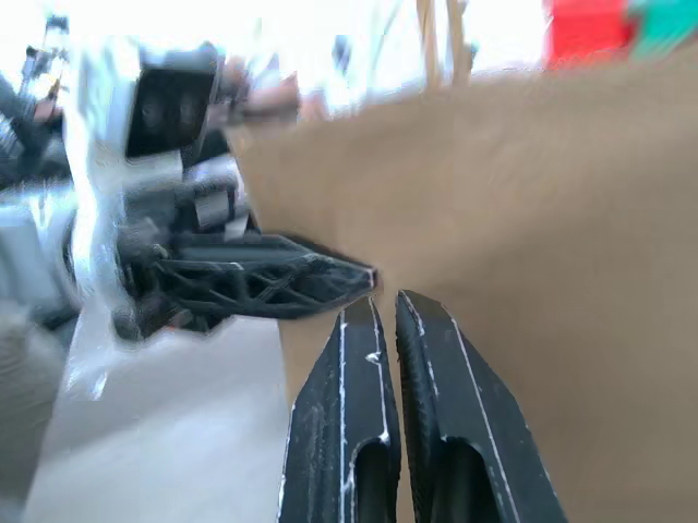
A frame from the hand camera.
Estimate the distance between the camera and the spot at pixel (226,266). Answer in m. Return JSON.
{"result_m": 0.136}

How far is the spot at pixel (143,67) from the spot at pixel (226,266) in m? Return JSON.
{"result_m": 0.075}

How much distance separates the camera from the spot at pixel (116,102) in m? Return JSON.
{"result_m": 0.147}

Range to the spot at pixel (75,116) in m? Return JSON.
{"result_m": 0.151}

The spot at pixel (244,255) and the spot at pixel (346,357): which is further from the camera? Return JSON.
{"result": "spot at pixel (244,255)"}

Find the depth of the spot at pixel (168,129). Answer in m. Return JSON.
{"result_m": 0.165}

